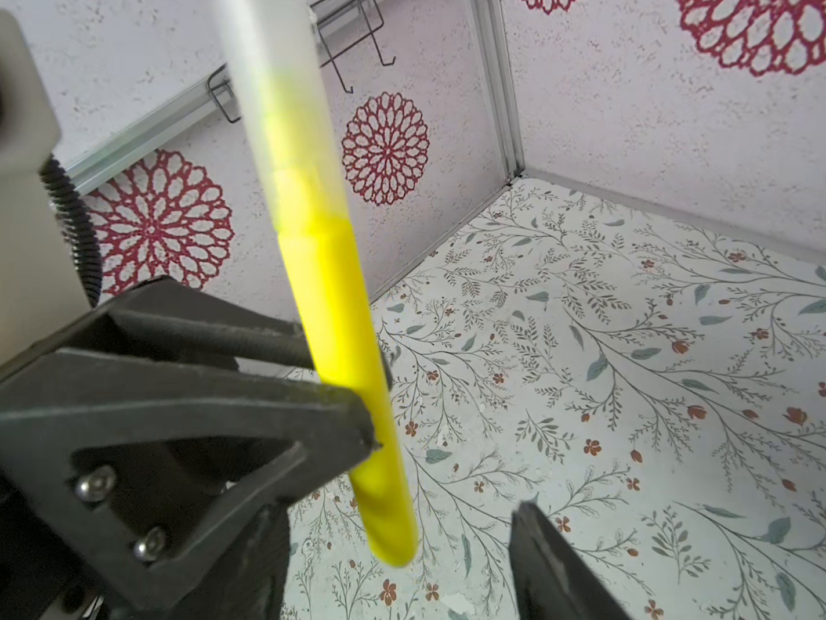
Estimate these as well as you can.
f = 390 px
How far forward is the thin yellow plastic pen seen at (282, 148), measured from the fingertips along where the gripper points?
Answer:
0.012 meters.
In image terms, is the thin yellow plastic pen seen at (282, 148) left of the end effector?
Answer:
Yep.
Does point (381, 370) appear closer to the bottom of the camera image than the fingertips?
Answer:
Nope.
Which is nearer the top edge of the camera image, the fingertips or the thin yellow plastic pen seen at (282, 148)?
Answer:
The thin yellow plastic pen seen at (282, 148).
